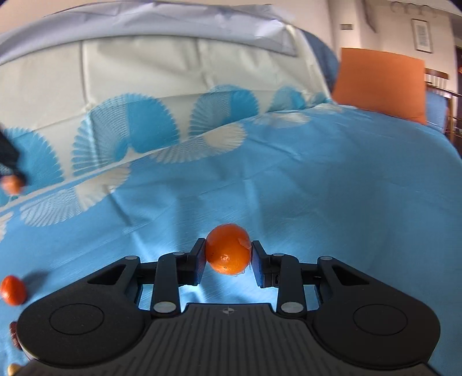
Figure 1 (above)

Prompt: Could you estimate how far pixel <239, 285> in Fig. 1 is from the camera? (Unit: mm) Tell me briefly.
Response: 150 mm or so.

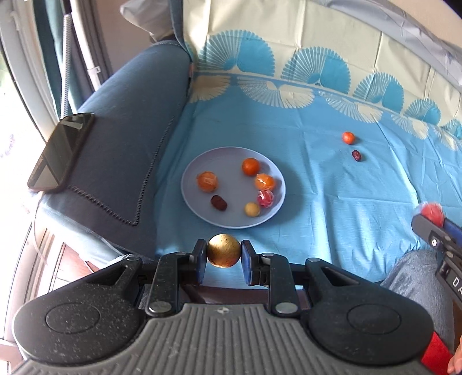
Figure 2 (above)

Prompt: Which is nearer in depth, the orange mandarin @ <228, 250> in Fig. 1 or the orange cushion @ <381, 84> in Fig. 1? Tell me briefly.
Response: The orange mandarin, by the look of it.

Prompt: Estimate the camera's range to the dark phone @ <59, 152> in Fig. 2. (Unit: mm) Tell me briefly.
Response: Maybe 243 mm.

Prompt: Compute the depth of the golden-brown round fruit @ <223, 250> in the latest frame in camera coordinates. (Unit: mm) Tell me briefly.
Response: I'd say 130 mm.

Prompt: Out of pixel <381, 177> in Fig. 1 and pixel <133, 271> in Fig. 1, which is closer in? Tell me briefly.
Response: Should be pixel <133, 271> in Fig. 1.

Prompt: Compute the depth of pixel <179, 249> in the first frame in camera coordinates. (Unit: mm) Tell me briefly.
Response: Pixel <179, 249> in the first frame sits about 190 mm away.

